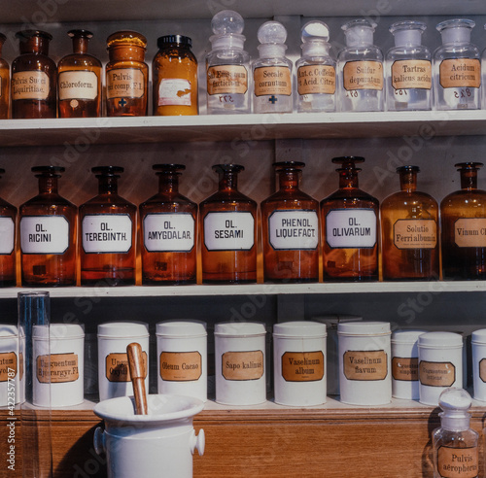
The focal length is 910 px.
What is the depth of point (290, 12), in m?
1.773
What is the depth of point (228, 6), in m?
1.729
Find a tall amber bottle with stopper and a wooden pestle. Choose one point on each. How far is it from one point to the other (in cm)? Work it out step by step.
Tall amber bottle with stopper: at (350, 228), depth ≈ 159.8 cm
Wooden pestle: at (137, 377), depth ≈ 147.7 cm
Difference in the image plane ≈ 43.4 cm
Depth difference = 159.8 - 147.7 = 12.1 cm
Straight-line distance = √(difference in the image plane² + depth difference²) = √(43.4² + 12.1²) = 45.1 cm
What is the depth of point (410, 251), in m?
1.625
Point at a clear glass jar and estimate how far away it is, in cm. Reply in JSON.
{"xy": [360, 69], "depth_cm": 161.0}
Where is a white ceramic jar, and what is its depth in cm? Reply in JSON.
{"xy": [240, 363], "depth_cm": 158.9}
